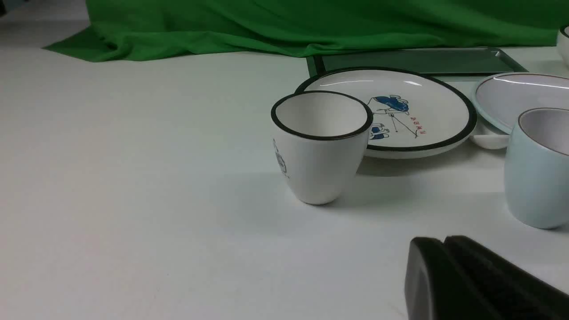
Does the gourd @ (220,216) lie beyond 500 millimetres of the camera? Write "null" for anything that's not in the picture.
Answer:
null
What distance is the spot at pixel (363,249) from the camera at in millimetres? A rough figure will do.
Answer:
293 millimetres.
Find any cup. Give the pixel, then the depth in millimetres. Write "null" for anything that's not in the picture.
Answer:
(538,166), 279 millimetres
